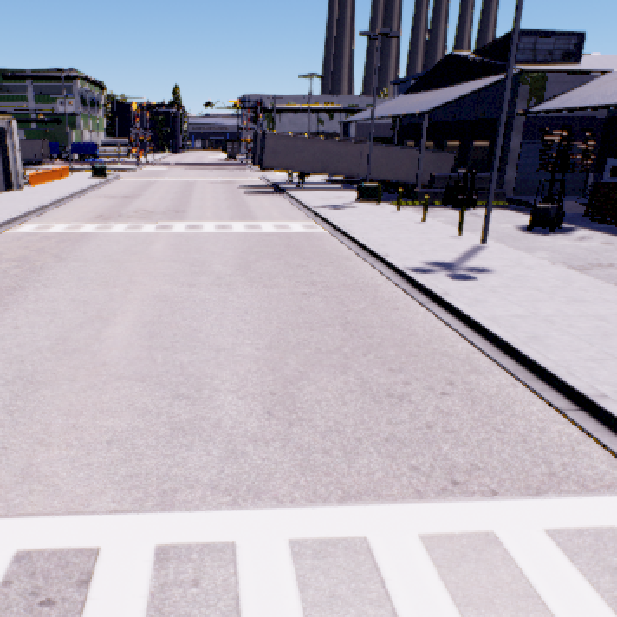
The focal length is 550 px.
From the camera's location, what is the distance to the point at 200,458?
7.13m

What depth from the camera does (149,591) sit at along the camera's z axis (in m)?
4.90

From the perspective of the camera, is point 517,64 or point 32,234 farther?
point 517,64

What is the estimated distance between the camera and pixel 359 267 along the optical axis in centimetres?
1879

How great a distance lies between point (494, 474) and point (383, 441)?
4.82ft

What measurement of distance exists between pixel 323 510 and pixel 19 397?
5389 mm

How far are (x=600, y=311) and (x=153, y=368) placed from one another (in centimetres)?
1043

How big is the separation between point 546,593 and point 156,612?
3.63m

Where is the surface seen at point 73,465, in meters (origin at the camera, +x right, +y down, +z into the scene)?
(-3.04, 2.03, 6.77)

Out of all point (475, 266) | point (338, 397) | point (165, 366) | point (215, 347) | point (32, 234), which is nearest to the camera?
point (338, 397)

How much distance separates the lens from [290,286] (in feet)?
52.6

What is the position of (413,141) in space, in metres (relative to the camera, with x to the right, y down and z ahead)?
(9.89, -16.19, 56.68)

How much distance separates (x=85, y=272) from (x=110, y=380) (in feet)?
28.2

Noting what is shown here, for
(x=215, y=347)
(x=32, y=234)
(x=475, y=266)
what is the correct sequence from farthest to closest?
(x=32, y=234) > (x=475, y=266) > (x=215, y=347)

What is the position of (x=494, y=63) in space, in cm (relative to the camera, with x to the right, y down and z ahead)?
(1247, -1668, 4068)

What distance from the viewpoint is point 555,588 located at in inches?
213

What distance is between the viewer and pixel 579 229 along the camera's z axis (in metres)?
27.8

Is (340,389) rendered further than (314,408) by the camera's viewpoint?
Yes

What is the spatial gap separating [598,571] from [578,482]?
163 cm

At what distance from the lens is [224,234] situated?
961 inches

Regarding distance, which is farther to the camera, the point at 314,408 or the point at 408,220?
the point at 408,220

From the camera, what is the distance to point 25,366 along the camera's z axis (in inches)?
381

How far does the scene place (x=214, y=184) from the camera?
168ft
